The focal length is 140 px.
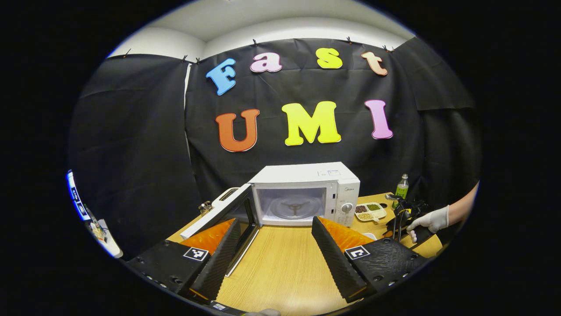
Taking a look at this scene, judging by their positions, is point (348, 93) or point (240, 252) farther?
point (348, 93)

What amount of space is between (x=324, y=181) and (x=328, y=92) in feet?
2.141

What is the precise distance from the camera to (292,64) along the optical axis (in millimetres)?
718

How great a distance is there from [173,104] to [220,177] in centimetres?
69.0

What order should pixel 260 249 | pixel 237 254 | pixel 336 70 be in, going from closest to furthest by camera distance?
1. pixel 237 254
2. pixel 260 249
3. pixel 336 70

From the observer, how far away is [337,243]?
0.086 m

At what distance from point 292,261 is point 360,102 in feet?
3.173

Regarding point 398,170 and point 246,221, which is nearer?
point 246,221

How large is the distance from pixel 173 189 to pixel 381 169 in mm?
1366

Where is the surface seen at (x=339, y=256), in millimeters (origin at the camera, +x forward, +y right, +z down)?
(66, 41, 74)

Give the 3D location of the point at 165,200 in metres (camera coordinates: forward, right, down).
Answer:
(0.655, -0.737, 0.299)

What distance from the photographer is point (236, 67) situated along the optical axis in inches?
29.92

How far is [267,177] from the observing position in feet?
1.700

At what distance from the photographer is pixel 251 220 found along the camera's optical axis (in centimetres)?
48.4

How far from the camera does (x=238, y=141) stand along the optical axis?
837mm

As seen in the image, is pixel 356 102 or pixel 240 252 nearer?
pixel 240 252

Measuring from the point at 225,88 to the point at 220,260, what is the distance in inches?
40.03

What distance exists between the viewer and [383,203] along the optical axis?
0.547 meters

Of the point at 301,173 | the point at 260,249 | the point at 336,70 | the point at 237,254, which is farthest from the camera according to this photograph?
the point at 336,70

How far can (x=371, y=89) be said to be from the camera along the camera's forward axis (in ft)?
2.171

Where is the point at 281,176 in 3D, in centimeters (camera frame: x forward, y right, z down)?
(52.2, 0.9, 6.8)

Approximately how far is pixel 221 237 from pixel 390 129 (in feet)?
3.266

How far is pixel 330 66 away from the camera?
686 millimetres
